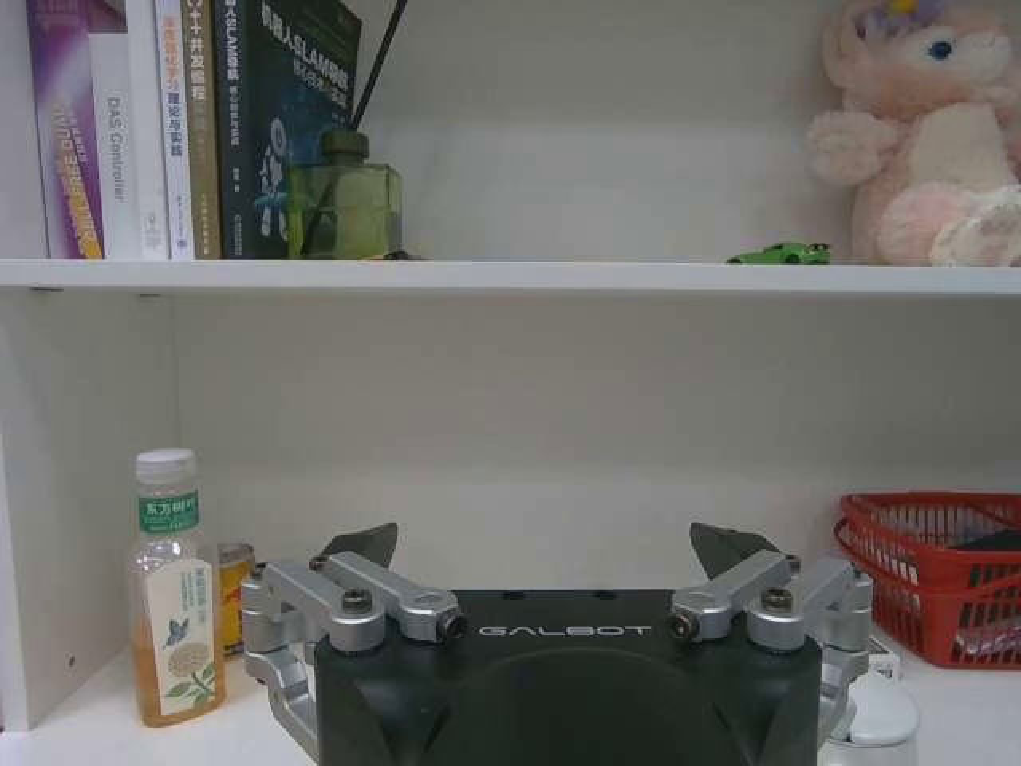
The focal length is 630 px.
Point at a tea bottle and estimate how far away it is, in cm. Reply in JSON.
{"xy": [173, 592], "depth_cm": 46.3}
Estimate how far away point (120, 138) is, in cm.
47.2
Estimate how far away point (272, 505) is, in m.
0.692
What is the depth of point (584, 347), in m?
0.677
